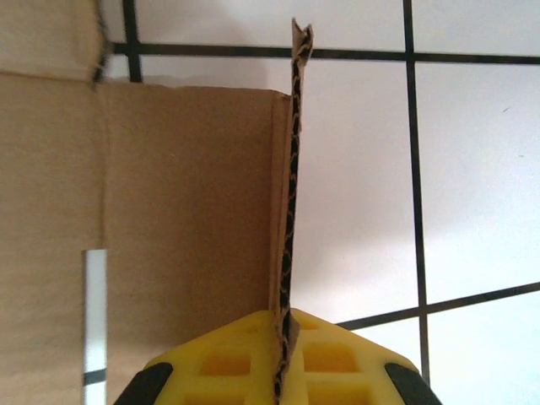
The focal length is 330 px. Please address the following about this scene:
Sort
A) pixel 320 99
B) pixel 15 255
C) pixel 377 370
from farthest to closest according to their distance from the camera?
pixel 320 99, pixel 15 255, pixel 377 370

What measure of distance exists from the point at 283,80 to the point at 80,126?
2.60 inches

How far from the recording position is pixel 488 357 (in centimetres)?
14.4

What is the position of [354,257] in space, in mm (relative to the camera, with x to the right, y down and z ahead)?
(32, 19, 125)

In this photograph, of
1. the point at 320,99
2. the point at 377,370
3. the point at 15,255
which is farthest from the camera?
the point at 320,99

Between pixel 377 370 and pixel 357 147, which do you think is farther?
pixel 357 147

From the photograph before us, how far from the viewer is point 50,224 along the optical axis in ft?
0.320

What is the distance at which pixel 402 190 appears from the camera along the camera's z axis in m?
0.129

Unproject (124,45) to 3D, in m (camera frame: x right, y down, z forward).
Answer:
(-0.044, -0.049, 0.101)

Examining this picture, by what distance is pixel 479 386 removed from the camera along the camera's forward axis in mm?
143

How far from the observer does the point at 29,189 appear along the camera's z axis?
96 mm

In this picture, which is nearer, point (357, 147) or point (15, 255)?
point (15, 255)

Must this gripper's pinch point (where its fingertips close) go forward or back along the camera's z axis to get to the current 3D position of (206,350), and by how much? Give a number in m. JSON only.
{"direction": "back", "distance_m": 0.024}

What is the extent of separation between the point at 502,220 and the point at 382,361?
115 mm

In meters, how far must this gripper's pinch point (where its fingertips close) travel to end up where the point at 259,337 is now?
0.020

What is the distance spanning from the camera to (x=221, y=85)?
109 mm

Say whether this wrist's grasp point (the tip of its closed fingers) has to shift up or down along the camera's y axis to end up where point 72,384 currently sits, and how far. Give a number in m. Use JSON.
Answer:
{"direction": "down", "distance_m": 0.020}

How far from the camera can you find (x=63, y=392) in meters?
0.101

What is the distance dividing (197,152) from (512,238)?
0.456ft

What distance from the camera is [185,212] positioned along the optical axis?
0.353 feet

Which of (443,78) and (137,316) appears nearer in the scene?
(137,316)

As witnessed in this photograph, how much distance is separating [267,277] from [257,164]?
0.039 metres

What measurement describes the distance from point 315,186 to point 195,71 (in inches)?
2.18

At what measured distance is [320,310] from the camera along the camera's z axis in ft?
0.400

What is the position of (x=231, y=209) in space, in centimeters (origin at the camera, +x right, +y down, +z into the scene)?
(-1.3, 0.1, 11.2)

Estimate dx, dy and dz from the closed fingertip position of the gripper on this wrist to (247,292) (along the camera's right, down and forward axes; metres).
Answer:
(-0.010, -0.005, 0.021)
